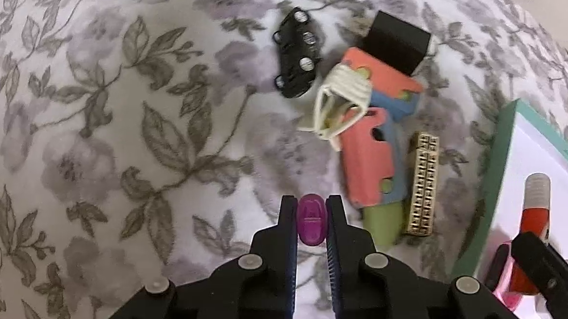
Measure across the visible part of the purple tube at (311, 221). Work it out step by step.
Real size ≈ 2.1 cm
Edge pixels: (311, 193), (311, 245)
Apparent size = 245 − 193 = 52 px
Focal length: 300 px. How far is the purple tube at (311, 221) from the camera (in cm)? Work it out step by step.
Depth = focal length × real size / apparent size = 300 × 2.1 / 52 = 12.1 cm
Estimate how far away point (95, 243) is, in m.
0.158
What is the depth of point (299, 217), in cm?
11.3
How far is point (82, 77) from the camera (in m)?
0.198
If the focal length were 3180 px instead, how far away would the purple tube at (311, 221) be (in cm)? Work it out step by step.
Depth = focal length × real size / apparent size = 3180 × 2.1 / 52 = 128.4 cm
